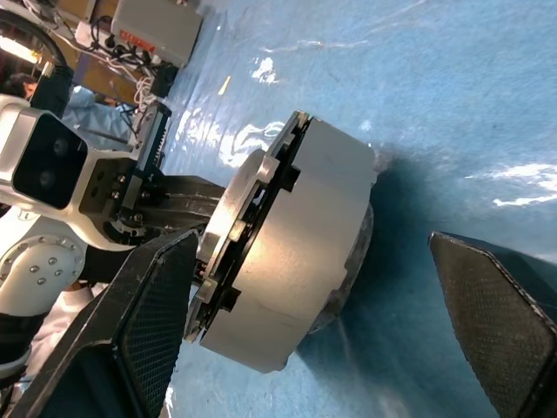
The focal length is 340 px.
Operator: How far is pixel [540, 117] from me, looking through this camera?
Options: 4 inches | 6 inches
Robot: 4 inches
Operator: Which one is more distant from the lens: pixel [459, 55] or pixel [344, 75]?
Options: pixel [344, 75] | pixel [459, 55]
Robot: pixel [344, 75]
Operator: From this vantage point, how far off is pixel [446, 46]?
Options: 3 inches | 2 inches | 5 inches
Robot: 5 inches
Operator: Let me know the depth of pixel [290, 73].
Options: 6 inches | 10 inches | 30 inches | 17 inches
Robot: 10 inches
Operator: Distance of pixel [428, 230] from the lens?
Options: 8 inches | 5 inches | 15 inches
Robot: 5 inches
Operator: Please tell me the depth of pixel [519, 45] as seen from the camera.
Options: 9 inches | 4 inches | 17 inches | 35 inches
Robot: 4 inches
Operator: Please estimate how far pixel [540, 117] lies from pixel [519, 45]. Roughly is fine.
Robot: 1 inch
